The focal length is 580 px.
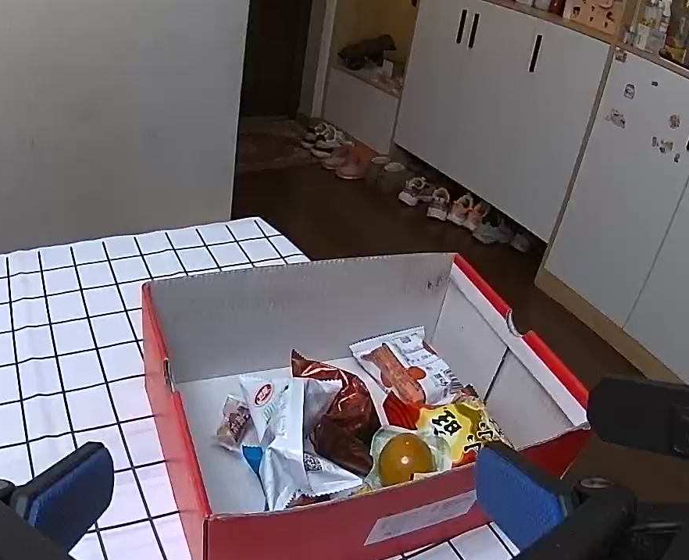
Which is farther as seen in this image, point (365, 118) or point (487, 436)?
point (365, 118)

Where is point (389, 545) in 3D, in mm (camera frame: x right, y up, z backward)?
(32, -171, -352)

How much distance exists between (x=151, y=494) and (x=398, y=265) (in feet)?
0.91

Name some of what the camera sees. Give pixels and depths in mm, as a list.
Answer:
- white-and-orange bar (408, 370): 495 mm
- red shoebox (302, 288): 474 mm
- silver-white packet (294, 452): 321 mm
- yellow packet (458, 425): 404 mm
- orange ball-shaped snack (404, 456): 369 mm
- brown-red foil packet (341, 405): 411 mm

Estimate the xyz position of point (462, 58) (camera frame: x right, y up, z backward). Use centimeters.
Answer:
(49.3, 91.1, -225.8)

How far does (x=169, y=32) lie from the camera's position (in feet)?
3.84

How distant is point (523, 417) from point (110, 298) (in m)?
0.40

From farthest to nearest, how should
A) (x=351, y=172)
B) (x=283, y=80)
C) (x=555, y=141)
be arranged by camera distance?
(x=283, y=80) → (x=351, y=172) → (x=555, y=141)

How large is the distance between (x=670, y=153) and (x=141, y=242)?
1.64 meters

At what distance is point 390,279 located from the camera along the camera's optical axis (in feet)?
1.67

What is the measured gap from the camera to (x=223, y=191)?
1488mm

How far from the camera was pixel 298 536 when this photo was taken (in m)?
0.30

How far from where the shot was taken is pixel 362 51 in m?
2.95

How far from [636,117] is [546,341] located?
0.81m

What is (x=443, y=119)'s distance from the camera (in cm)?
243.8

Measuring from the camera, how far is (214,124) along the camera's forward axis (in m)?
1.36

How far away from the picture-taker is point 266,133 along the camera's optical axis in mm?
3017

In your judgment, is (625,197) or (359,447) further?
(625,197)
